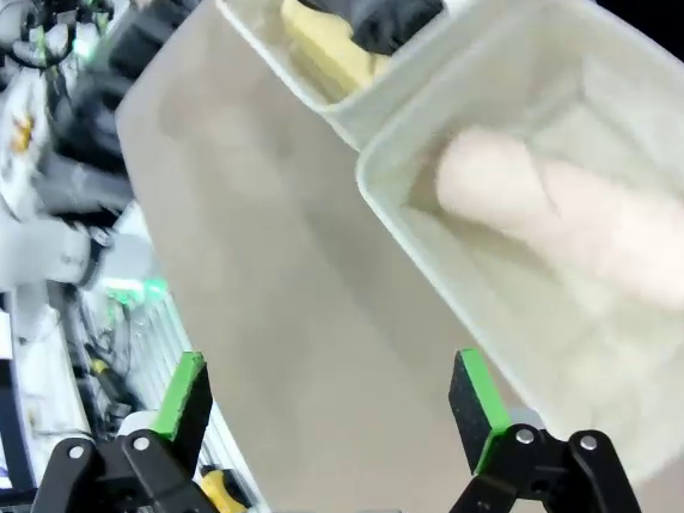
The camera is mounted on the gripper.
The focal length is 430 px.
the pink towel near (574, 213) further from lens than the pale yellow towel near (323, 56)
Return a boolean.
False
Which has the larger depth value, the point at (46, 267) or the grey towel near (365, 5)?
The point at (46, 267)
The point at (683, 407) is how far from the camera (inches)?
7.9 in
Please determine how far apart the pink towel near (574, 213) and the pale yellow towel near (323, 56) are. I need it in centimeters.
29.1 cm
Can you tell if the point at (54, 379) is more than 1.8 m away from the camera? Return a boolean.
False
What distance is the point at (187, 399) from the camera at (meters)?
0.110 m
